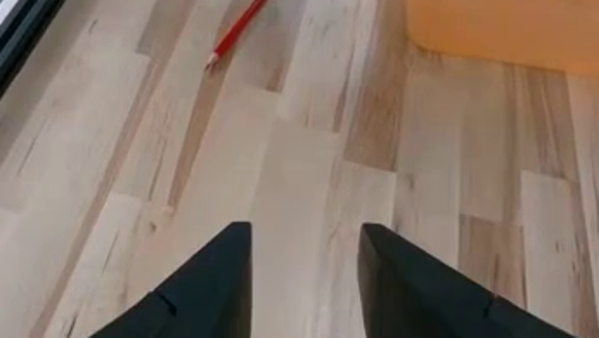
Estimate how far from the lens pixel [475, 96] is. In cm, please.
Roughly 44.4 cm.
How far from the camera would you say pixel [47, 51] is, in cm?
39.6 cm, roughly.
Find the distance between pixel [83, 241] and the camera. In cm, please.
That's 32.4 cm.
Distance, pixel [47, 51] to pixel [475, 96], in cm?
About 32.5 cm, straight-line.
Estimate how far from the lens pixel [359, 52] is. In cm, please.
Estimated at 45.0 cm.
Tell me the depth offset from pixel [447, 273] to pixel [257, 241]. In cm, please.
25.9 cm.
